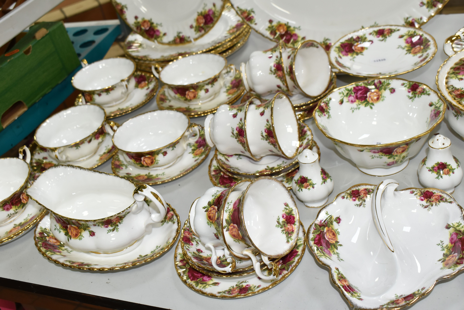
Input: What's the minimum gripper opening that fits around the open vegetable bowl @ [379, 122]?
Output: Around 19.5 centimeters, I'd say.
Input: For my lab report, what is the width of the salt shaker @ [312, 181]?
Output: 5.8 centimeters wide.
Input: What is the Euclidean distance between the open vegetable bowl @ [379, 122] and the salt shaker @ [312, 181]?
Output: Approximately 18.2 centimeters.
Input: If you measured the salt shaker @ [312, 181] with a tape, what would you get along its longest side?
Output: My estimate is 8.4 centimeters.
